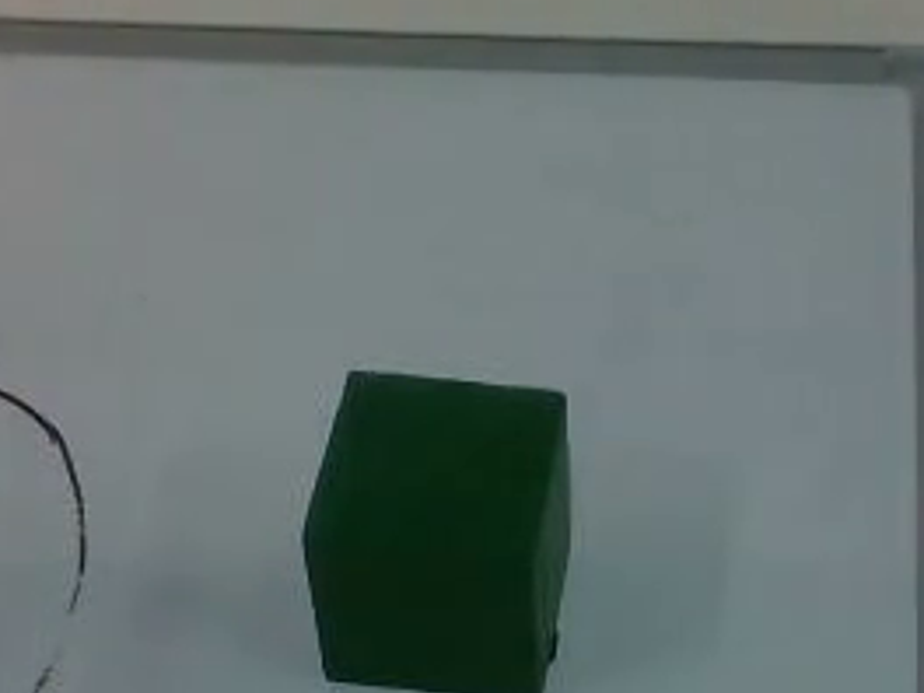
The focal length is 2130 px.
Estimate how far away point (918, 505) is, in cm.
50.7
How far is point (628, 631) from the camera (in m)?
0.484
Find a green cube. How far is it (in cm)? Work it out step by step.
Position in the image: (435, 533)
Edge pixels: (420, 689), (454, 379)
Size in pixels = sqrt((454 - 420)^2 + (689 - 379)^2) = 312 px
Actual size ≈ 6.8 cm
Distance = focal length * actual size / size in pixels = 2130 * 6.8 / 312 = 46.4 cm
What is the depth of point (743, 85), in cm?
61.1
